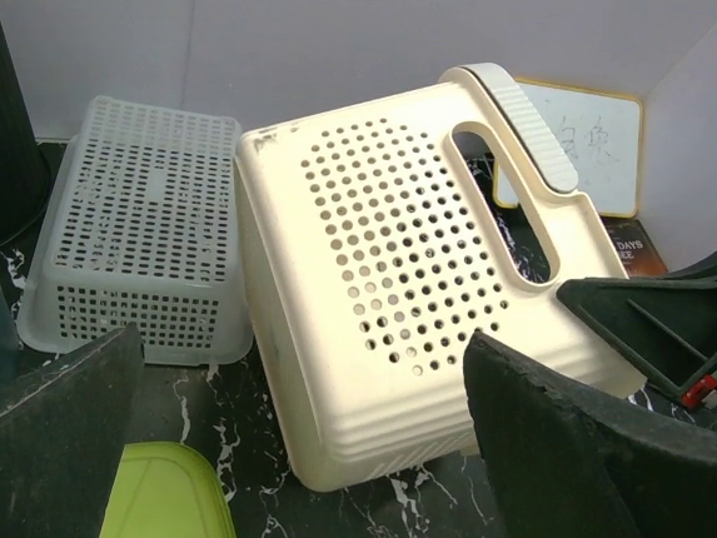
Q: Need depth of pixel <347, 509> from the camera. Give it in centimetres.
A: Measured from the camera, pixel <347, 509> is 57.5 centimeters away.
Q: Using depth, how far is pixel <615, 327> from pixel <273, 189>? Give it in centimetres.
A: The direct distance between pixel <615, 327> and pixel <273, 189> works out to 20.9 centimeters.
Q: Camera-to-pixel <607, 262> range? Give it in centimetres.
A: The camera is separated from pixel <607, 262> by 32.8 centimeters.
